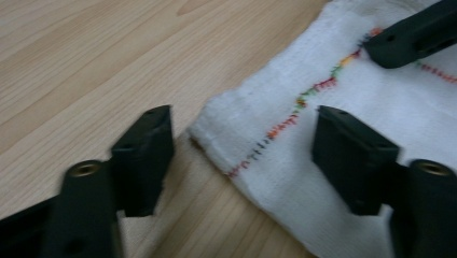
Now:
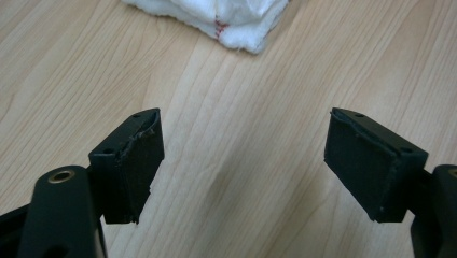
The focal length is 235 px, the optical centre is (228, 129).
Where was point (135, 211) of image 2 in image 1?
on the gripper
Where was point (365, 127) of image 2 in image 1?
on the gripper
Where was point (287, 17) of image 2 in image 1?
out of view
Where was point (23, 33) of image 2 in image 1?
[27, 169]
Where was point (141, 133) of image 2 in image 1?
on the gripper
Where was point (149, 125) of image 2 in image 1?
on the gripper
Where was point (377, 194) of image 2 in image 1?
on the gripper
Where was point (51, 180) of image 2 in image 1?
on the gripper
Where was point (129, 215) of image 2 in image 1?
on the gripper
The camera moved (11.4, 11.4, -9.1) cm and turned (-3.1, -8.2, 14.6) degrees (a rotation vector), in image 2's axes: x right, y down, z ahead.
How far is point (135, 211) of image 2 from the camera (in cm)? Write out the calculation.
Match in image 1: it moves with the camera, so can't triangulate
Estimated depth: about 7.6 cm
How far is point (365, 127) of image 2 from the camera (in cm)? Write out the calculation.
Match in image 1: it moves with the camera, so can't triangulate
Estimated depth: about 8.0 cm
